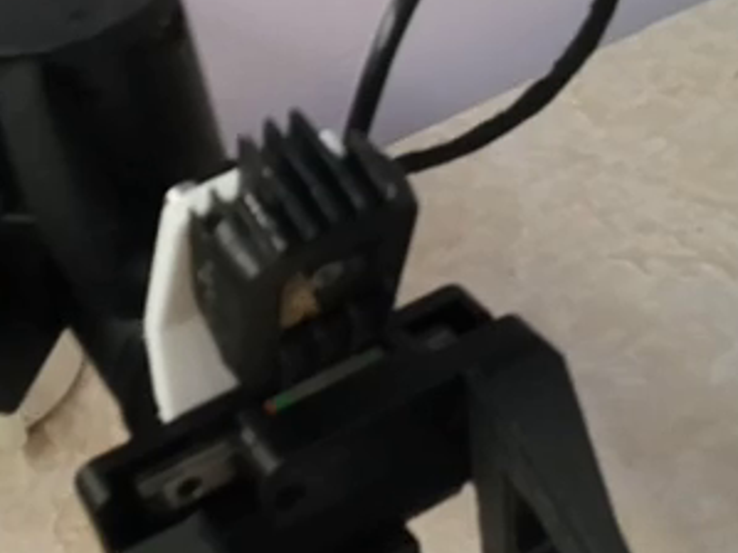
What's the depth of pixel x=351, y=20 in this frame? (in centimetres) 80.4
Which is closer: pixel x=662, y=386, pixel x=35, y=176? pixel x=35, y=176
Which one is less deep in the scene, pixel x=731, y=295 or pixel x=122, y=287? pixel x=122, y=287
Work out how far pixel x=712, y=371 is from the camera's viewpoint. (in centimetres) 58.1
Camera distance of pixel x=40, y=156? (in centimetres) 29.1
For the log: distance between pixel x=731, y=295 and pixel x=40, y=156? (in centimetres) 41.5
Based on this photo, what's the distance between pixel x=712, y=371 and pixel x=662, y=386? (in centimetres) 2.4
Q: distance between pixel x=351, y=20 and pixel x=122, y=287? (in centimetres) 51.7
